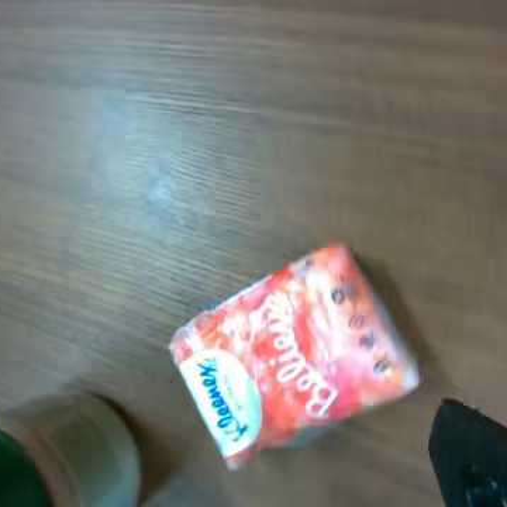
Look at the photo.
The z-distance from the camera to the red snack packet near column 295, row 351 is 15.1cm.
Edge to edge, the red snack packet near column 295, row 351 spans 7.3cm.
